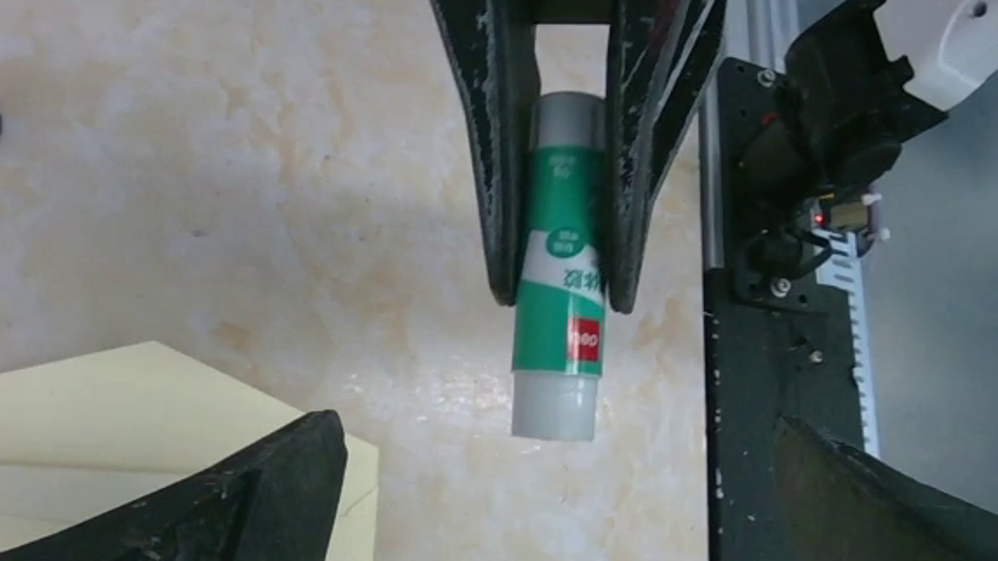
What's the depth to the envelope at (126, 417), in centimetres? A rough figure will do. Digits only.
34
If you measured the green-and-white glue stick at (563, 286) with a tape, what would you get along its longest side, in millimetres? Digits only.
72
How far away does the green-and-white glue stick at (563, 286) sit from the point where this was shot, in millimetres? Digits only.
155
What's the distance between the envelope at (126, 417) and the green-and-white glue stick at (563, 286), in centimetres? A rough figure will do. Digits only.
28
